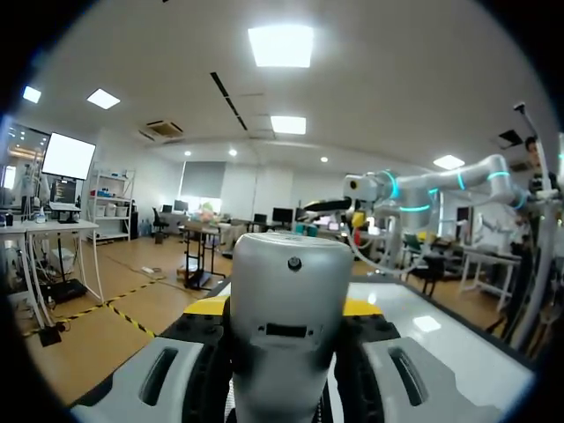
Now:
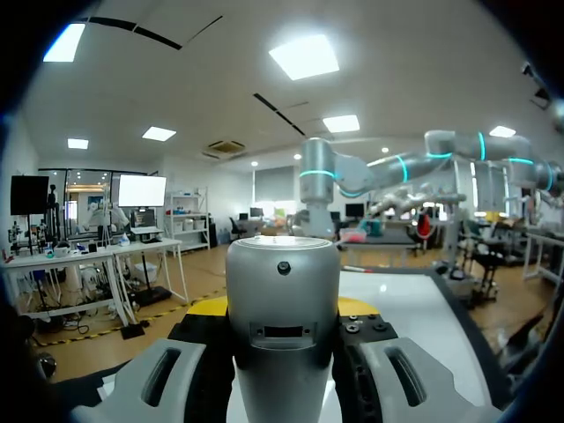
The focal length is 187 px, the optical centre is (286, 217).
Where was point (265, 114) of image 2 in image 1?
[214, 98]
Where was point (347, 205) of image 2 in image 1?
[275, 209]
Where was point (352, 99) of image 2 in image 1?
[309, 101]
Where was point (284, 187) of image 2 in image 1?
[212, 183]
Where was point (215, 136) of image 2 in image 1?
[158, 113]
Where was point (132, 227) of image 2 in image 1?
[51, 201]
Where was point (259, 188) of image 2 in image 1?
[187, 180]
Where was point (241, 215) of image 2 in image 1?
[164, 207]
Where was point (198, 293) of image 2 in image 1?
[115, 292]
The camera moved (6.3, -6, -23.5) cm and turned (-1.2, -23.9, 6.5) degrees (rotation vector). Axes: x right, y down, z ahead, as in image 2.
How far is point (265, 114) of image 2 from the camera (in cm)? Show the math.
Match in image 1: (214, 98)
Lens distortion: too large to triangulate
Depth ≈ 273.6 cm
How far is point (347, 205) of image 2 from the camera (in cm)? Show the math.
Match in image 1: (275, 209)
Lens distortion: small
With the camera's turn undone = (275, 209) rotated by (1.2, 23.9, -6.5) degrees = (355, 201)
Disparity in x = 355 - 347 = 8 px, too small to triangulate
Depth ≈ 499.5 cm
